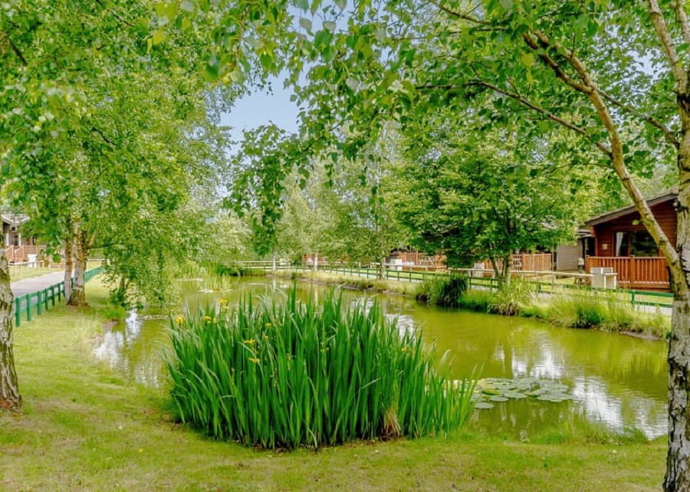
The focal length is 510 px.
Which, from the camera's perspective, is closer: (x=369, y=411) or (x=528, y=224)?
(x=369, y=411)

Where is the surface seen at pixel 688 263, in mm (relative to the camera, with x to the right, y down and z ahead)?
(1742, 87, 2570)

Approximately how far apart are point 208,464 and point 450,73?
11.2 ft

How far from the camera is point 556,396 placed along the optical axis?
7953mm

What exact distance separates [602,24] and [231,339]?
417 centimetres

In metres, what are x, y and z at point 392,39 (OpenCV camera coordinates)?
(0.25, -1.09, 2.67)

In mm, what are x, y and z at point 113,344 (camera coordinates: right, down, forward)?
(-5308, 2262, 11648)

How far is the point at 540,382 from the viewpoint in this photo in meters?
8.81

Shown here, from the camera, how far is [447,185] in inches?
722

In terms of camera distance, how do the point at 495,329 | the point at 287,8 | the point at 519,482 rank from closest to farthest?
the point at 287,8 → the point at 519,482 → the point at 495,329

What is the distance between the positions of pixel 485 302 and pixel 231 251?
17.3m

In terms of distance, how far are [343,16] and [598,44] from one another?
291cm

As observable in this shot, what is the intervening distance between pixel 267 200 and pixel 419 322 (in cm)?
1221

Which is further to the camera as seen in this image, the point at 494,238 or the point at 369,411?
the point at 494,238

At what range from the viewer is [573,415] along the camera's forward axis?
707 cm

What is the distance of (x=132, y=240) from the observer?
11.8 meters

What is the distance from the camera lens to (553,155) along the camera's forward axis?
4.78 meters

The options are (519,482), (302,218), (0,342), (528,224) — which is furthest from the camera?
(302,218)

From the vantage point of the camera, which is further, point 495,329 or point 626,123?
point 495,329

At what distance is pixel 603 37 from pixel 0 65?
576cm

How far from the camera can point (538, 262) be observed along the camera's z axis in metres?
29.5

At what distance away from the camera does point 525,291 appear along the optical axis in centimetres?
1705

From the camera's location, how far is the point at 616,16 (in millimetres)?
3447
